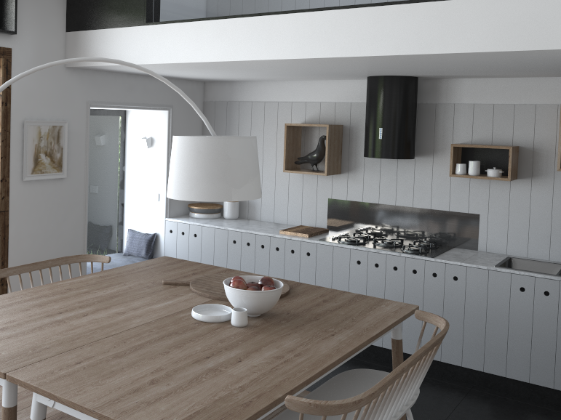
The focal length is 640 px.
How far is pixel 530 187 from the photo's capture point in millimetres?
5212

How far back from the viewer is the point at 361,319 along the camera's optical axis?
11.3ft

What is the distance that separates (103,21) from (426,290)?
10.6ft

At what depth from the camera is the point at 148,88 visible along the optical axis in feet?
19.5

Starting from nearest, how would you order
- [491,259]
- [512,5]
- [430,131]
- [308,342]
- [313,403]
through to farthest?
[313,403], [308,342], [512,5], [491,259], [430,131]

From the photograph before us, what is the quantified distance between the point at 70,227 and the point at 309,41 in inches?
105

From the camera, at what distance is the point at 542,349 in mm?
4758

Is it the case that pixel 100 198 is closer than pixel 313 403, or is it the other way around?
pixel 313 403

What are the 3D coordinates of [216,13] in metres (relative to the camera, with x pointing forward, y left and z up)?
(4.34, 0.44, 1.36)

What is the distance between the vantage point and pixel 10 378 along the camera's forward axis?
8.05 feet

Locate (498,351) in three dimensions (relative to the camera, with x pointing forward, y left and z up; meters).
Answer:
(4.91, -1.55, -1.00)

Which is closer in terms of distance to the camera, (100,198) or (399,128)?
(399,128)

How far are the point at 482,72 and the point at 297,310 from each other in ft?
7.80

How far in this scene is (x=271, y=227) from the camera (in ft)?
20.2

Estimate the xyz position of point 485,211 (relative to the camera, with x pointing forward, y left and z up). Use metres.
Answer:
(5.40, -1.64, 0.00)

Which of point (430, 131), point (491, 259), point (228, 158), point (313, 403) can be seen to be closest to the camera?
point (313, 403)

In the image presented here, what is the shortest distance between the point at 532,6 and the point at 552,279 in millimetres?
2113

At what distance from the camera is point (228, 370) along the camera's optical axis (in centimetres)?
266

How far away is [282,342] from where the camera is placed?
3021mm

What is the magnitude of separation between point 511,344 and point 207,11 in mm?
3194

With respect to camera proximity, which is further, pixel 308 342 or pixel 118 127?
pixel 118 127

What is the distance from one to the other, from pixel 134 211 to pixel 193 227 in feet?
2.63

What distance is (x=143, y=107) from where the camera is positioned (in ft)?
19.4
